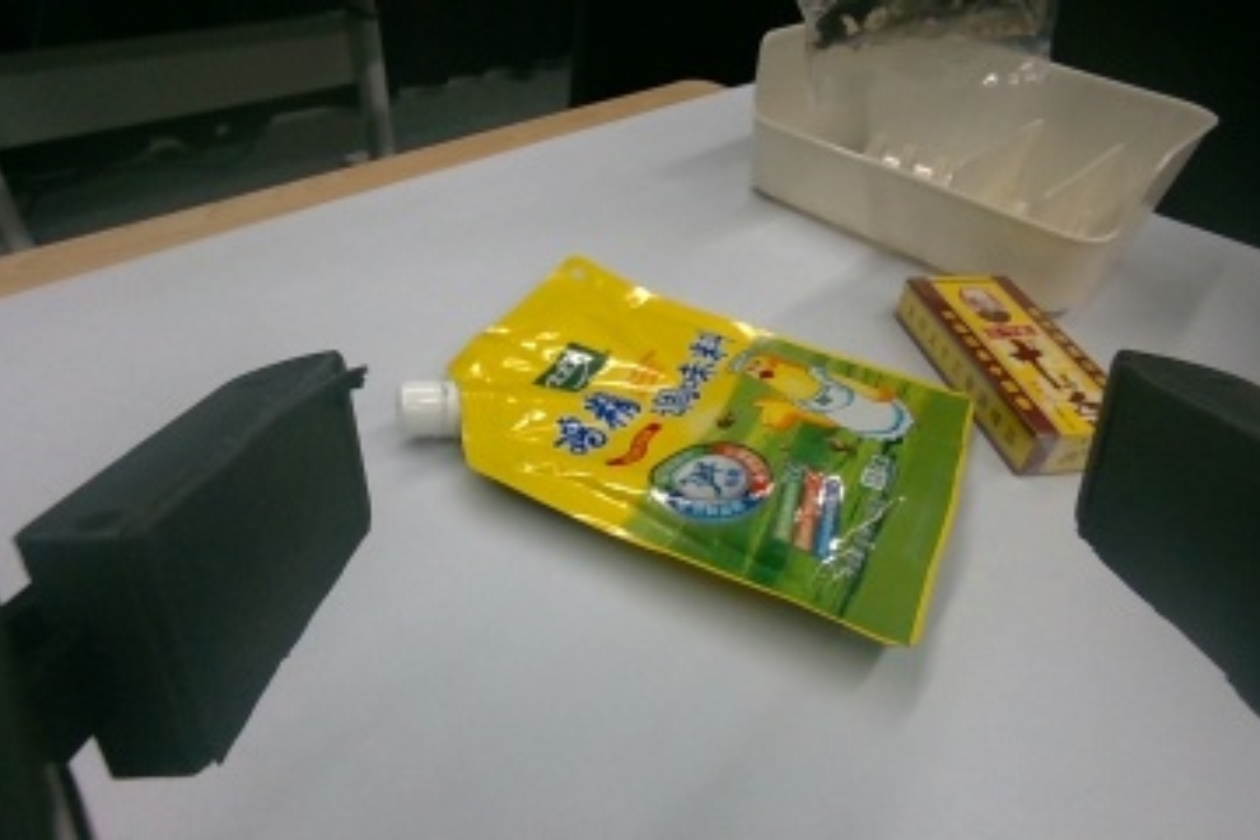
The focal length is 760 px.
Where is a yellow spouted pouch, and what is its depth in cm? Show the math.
Pixel: (701, 449)
Opposite edges: (458, 352), (949, 528)
Span in pixels = sqrt((949 - 458)**2 + (528 - 352)**2) = 522 px
Actual span ~ 20.2 cm
Depth = focal length * actual span / span in pixels = 760 * 20.2 / 522 = 29.4 cm
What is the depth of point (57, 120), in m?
1.335
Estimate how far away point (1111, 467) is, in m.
0.086
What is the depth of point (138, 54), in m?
1.370
